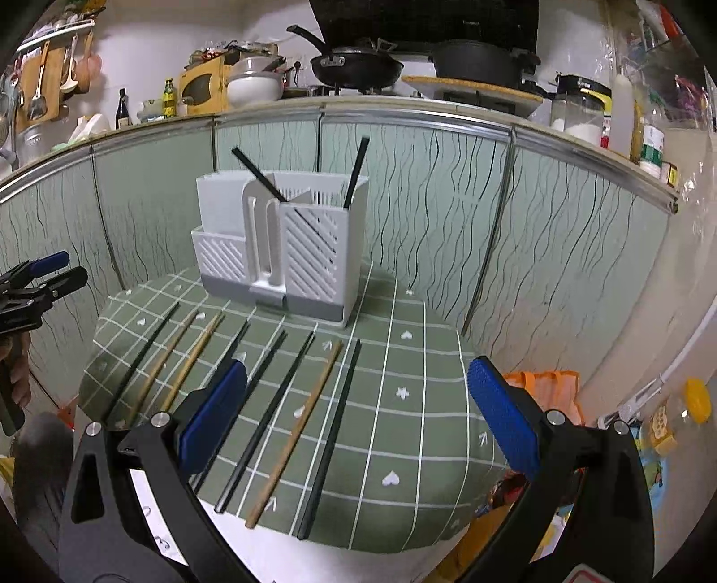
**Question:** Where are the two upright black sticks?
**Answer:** in the white holder

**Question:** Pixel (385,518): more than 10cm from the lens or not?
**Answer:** yes

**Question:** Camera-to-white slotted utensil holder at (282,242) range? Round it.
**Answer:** around 31cm

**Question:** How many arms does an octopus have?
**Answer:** An octopus has eight arms.

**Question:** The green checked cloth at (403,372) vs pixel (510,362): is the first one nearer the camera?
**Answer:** yes

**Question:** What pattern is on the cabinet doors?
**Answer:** They have dark, wavy vertical lines on a pale background.

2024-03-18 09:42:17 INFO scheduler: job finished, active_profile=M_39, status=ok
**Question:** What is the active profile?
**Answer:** The active profile is M_39.

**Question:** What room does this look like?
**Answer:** a kitchen

